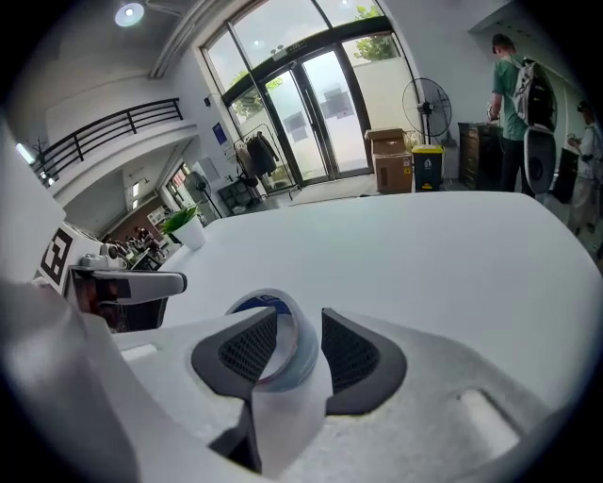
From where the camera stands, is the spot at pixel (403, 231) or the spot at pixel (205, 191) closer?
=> spot at pixel (403, 231)
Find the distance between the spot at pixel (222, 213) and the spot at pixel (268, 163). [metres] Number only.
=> 1.93
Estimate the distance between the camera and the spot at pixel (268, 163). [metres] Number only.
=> 2.35
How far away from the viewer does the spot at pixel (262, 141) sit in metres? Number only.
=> 2.20
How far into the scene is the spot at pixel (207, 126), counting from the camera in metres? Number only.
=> 2.45
